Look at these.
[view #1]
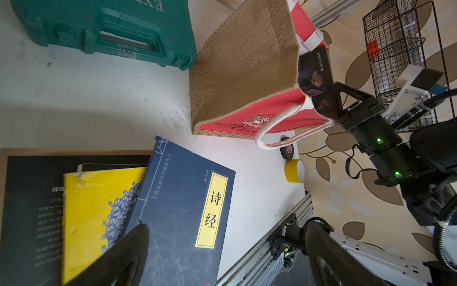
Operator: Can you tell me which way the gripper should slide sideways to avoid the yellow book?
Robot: right
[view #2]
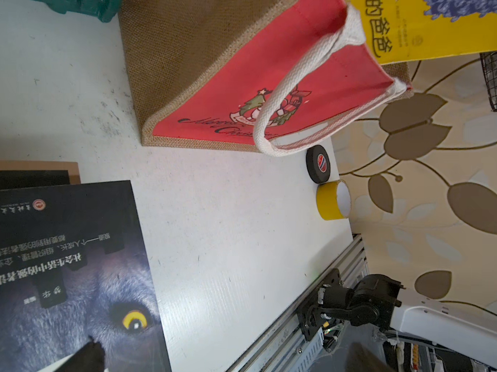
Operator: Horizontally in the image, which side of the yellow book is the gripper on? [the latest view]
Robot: left
